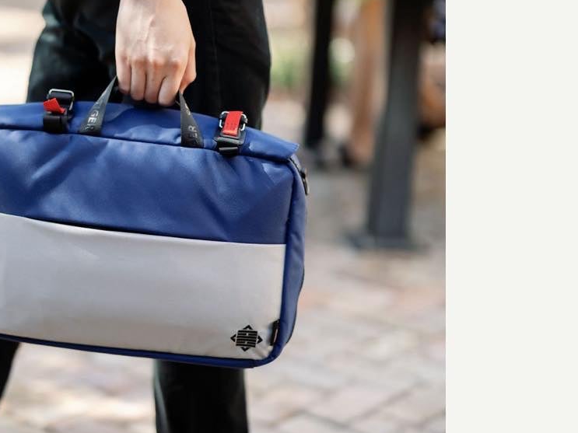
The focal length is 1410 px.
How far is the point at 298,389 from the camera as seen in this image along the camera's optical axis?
324 cm

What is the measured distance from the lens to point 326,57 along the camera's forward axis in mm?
5245

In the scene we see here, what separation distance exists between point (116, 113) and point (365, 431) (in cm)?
136

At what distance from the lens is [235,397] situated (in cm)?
221

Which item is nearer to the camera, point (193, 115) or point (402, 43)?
point (193, 115)

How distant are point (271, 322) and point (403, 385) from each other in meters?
1.52

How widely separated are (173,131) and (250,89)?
21 centimetres

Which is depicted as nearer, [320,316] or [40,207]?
[40,207]

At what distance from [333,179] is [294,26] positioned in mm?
3277

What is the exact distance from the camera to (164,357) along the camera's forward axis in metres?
1.84

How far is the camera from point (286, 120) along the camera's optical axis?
19.7 ft

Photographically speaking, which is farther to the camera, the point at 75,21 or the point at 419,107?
the point at 419,107

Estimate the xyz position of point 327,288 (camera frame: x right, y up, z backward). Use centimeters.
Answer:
(11, -20, -399)

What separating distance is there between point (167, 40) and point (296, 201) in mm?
270

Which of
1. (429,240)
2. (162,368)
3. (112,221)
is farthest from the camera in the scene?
(429,240)

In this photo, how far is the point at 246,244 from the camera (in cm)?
181

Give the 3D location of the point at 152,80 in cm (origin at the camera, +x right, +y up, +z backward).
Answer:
(-18, 18, -186)

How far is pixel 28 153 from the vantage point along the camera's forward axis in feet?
6.00

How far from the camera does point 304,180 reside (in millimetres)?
1884

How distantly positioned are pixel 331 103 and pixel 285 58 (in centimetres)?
58

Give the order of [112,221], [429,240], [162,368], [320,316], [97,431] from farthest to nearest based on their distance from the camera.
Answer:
[429,240] > [320,316] > [97,431] > [162,368] > [112,221]

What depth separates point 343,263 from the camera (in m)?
4.22

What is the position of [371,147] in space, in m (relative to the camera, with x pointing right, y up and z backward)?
(0.31, 0.26, -5.36)
